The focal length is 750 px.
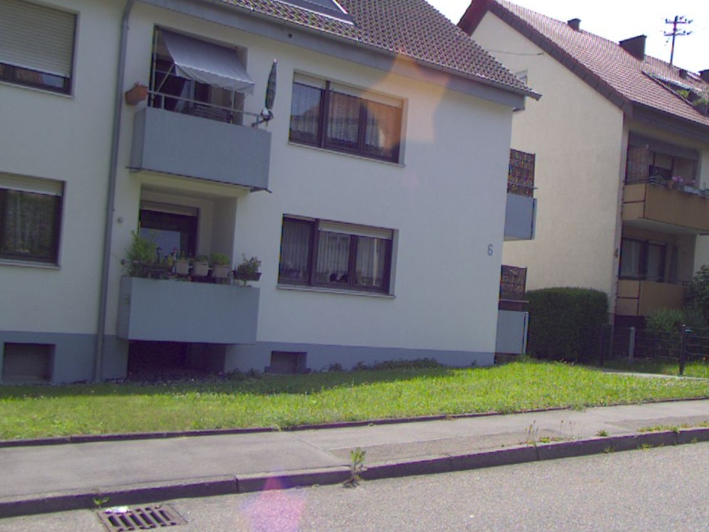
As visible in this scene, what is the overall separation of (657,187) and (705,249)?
4342mm

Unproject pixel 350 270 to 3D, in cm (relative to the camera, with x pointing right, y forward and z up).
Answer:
(-7, 1565, -11)

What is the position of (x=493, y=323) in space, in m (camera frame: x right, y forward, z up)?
(3.29, 17.72, -1.31)

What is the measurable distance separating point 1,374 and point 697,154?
2141 centimetres

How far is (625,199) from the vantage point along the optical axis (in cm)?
2162

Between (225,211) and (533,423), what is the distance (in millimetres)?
8242

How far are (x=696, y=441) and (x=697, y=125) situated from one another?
1822cm

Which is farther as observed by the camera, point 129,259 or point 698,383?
point 129,259

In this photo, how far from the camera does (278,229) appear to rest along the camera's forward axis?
14781 mm

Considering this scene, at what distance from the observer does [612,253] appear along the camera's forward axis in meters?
22.0

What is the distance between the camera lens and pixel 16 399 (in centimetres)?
737

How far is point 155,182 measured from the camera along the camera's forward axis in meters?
14.3

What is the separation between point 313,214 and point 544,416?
7951 mm

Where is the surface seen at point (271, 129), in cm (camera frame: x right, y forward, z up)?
(-154, 1424, 243)

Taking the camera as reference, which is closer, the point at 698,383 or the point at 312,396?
the point at 312,396

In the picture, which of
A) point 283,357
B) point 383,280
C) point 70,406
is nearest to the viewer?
point 70,406

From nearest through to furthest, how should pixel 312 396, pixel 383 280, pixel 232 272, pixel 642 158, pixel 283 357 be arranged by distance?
pixel 312 396 < pixel 232 272 < pixel 283 357 < pixel 383 280 < pixel 642 158

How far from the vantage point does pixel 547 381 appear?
9859mm

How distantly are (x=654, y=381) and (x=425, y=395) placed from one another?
385 centimetres

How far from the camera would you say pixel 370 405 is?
8088 millimetres

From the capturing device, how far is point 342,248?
15730mm

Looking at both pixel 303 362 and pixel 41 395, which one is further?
pixel 303 362

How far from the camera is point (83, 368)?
1197 centimetres
